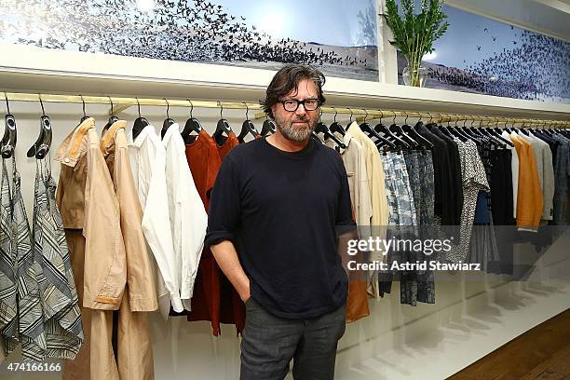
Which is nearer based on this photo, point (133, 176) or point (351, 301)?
point (133, 176)

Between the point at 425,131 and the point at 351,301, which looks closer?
the point at 351,301

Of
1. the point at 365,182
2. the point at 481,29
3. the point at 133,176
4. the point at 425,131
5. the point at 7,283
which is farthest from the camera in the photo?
the point at 481,29

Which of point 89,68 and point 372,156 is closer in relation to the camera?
point 89,68

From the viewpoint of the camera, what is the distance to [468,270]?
3105mm

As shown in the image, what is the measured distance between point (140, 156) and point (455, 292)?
2.71 metres

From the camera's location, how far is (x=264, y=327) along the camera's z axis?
1.57m

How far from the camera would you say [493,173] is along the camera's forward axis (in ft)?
9.27

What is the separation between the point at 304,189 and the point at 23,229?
2.95 ft

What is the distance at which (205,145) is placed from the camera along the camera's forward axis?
1.84 metres

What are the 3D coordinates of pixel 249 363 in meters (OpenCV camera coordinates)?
(-0.12, 0.60, 1.61)

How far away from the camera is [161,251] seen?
1.65 meters

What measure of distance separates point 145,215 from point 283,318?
0.60m

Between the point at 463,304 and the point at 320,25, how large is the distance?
2.31 m

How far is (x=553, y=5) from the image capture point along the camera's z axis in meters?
3.63

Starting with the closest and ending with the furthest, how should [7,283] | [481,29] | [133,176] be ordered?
[7,283] < [133,176] < [481,29]

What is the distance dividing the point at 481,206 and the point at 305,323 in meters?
1.54

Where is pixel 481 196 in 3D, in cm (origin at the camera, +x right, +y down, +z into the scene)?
(112, 3, 265)

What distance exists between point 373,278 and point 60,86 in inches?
62.4

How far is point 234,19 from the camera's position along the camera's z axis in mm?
2475

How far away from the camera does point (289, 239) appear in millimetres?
1557

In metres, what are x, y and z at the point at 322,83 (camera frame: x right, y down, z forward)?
(0.14, -0.39, 1.68)

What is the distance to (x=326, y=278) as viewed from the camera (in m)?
1.59
